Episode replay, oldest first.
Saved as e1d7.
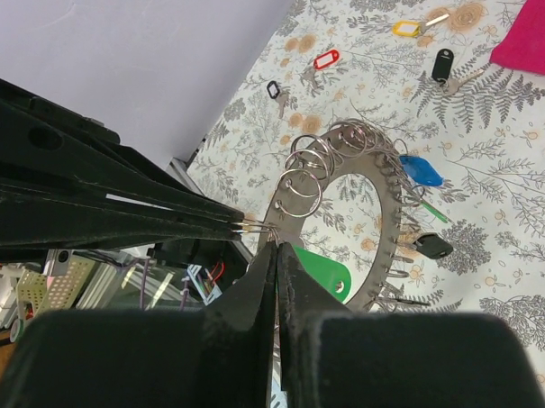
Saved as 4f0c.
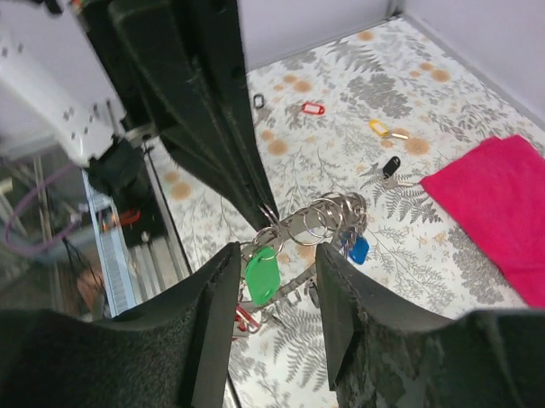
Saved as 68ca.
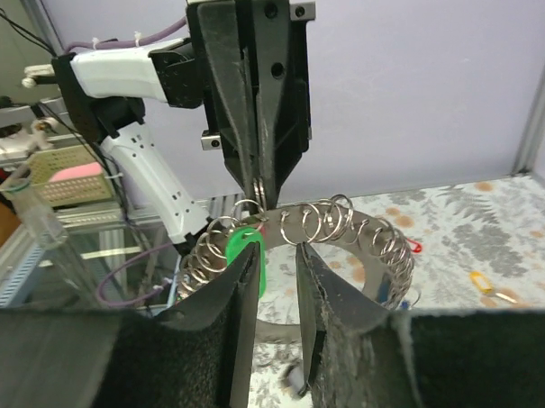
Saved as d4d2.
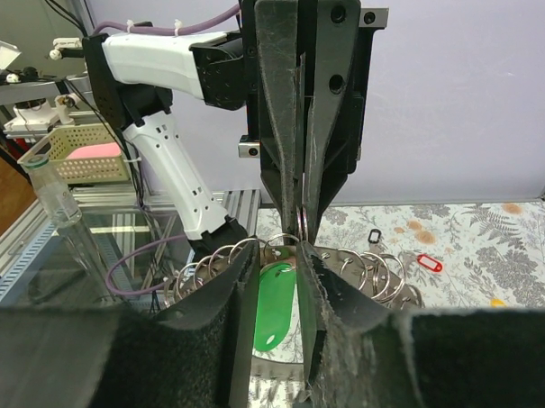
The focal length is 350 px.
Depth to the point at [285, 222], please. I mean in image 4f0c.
about 20.1 centimeters
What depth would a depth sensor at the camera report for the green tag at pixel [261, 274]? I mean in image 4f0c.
about 19.8 centimeters
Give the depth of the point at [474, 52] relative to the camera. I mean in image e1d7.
about 44.6 centimeters
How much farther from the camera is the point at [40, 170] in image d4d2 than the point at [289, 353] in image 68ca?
20.8 centimeters
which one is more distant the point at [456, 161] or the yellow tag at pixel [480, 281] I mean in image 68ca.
the point at [456, 161]
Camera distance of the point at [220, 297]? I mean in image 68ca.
about 8.6 centimeters
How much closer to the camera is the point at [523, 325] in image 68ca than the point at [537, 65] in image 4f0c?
61.8 centimeters
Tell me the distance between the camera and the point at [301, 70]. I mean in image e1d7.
about 64.7 centimeters
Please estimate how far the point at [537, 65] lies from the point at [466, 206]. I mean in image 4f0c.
about 33.5 centimeters
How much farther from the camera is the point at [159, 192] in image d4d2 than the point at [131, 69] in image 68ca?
52.9 centimeters
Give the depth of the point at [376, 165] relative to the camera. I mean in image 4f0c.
about 64.4 centimeters
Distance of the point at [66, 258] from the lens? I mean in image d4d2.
about 78.0 centimeters
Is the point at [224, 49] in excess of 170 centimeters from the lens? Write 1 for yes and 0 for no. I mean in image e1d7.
0
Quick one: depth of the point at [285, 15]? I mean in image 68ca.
about 19.5 centimeters
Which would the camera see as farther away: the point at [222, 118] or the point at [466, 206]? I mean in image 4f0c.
the point at [466, 206]
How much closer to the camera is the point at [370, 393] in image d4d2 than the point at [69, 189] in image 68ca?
93.0 centimeters
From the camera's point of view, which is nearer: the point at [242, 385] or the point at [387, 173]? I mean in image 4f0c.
the point at [242, 385]
